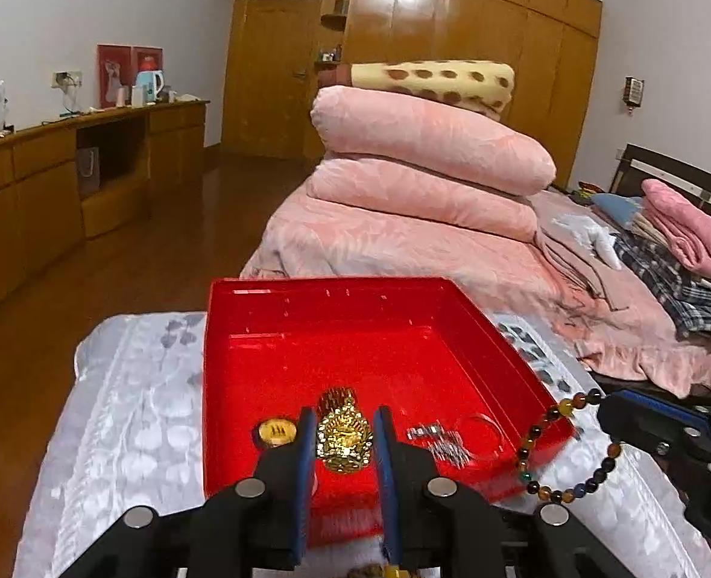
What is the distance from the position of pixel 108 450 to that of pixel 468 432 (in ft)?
0.970

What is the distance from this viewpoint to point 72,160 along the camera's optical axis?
1223mm

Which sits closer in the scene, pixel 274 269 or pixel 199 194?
pixel 274 269

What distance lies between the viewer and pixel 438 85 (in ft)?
2.757

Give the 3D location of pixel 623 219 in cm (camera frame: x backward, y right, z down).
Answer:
(-153.8, 139.3, -39.2)

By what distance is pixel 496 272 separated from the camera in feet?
2.623

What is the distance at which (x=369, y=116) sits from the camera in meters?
0.837

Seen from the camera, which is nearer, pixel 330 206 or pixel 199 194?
pixel 330 206

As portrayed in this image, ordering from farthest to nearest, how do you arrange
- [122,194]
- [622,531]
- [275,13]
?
[275,13] → [122,194] → [622,531]

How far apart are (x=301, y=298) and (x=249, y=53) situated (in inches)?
153.07

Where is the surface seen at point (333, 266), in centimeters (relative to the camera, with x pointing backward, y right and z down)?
(-77.3, -4.5, -4.7)

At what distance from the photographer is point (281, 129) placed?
3516mm

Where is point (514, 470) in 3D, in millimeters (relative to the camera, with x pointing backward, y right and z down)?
(-205, 106, 116)

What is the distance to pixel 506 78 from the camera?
32.71 inches

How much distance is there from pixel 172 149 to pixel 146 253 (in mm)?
980

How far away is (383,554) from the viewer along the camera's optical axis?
7.44 inches

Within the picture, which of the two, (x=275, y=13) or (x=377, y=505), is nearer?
(x=377, y=505)

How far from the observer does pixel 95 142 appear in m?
1.496

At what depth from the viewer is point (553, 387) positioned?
1.193ft

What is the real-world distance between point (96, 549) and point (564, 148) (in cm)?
382.7

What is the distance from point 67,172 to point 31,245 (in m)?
0.363

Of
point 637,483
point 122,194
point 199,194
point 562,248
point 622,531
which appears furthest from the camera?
point 199,194

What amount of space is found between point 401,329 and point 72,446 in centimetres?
35.1
